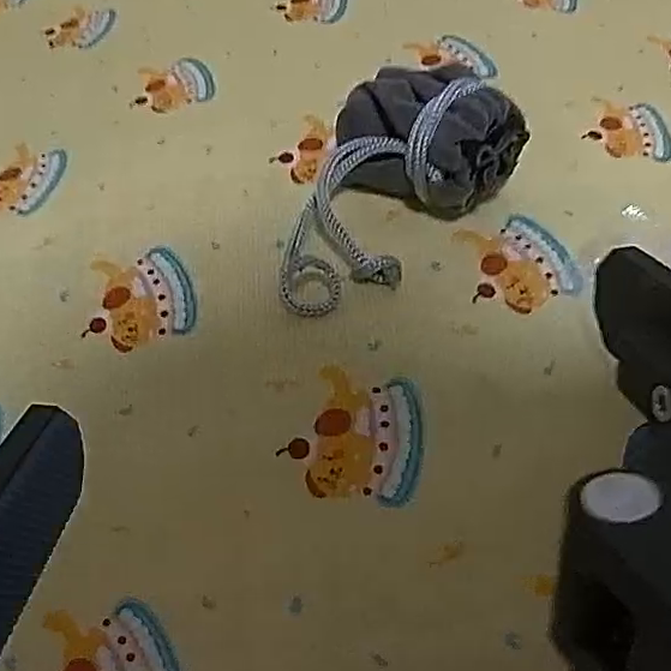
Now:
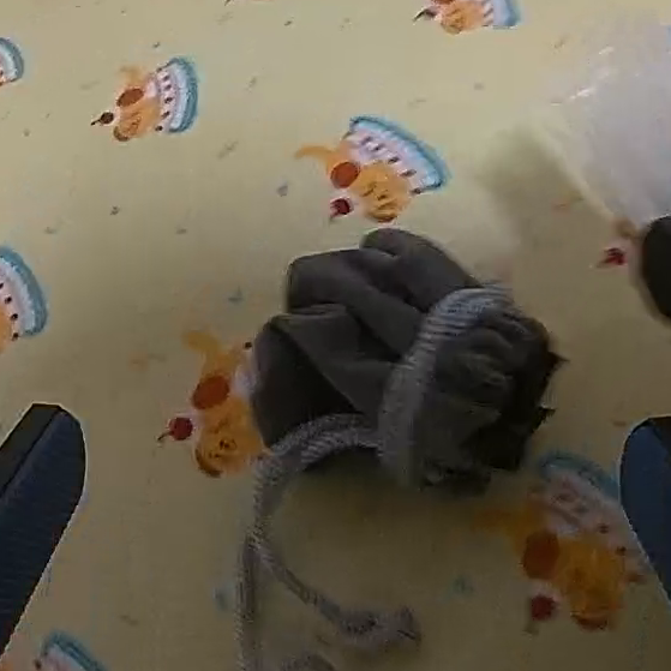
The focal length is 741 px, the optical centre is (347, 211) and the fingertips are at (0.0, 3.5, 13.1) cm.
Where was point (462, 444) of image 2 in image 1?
[456, 145]
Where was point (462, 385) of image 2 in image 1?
[462, 114]
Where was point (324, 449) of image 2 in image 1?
[368, 153]
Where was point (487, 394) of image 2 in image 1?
[477, 122]
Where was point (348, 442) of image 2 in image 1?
[385, 150]
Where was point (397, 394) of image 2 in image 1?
[421, 122]
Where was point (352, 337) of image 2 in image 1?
[407, 94]
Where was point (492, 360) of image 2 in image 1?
[483, 105]
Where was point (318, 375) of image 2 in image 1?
[382, 111]
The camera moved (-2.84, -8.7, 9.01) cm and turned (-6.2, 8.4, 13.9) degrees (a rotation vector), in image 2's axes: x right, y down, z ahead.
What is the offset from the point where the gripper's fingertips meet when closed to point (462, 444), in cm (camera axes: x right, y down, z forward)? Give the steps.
Same point in image 1: (456, 145)
Lens distortion: small
Without the rotation = (456, 145) rotated by (6.2, -8.4, -13.9) degrees = (320, 53)
Disparity in y = 53 - 444 = -391 px
Pixels from centre = 53 - 211 = -158 px
Depth = (focal length × move down - pixels from centre × move ahead) / disparity = (741 × (-8.7) - (-158) × 9.01) / (-391) = (-6446.7 - (-1423.58)) / (-391) = -5023.12 / (-391) = 12.8 cm
Right of the camera ≈ 2.1 cm
Down from the camera ≈ 4.2 cm
From the fingertips = (right, down, depth) - fingertips = (2.1, 4.2, 12.8) - (0.0, 3.5, 13.1) = (2.1, 0.7, -0.3) cm
Between the fingers? maybe
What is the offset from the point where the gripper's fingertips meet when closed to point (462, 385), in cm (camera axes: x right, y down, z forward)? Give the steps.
Same point in image 1: (462, 114)
Lens distortion: small
Without the rotation = (462, 114) rotated by (6.2, -8.4, -13.9) degrees = (318, 21)
Disparity in y = 21 - 385 = -364 px
Pixels from centre = 21 - 211 = -190 px
Depth = (focal length × move down - pixels from centre × move ahead) / disparity = (741 × (-8.7) - (-190) × 9.01) / (-364) = (-6446.7 - (-1711.9)) / (-364) = -4734.8 / (-364) = 13.0 cm
Right of the camera = (x - centre x) × depth / focal length = (462 - 347) × 13.0 / 741 = 2.0 cm
Down from the camera = (y - centre y) × depth / focal length = (385 - 211) × 13.0 / 741 = 3.1 cm
From the fingertips = (right, down, depth) - fingertips = (2.0, 3.1, 13.0) - (0.0, 3.5, 13.1) = (2.0, -0.4, -0.1) cm
Between the fingers? maybe
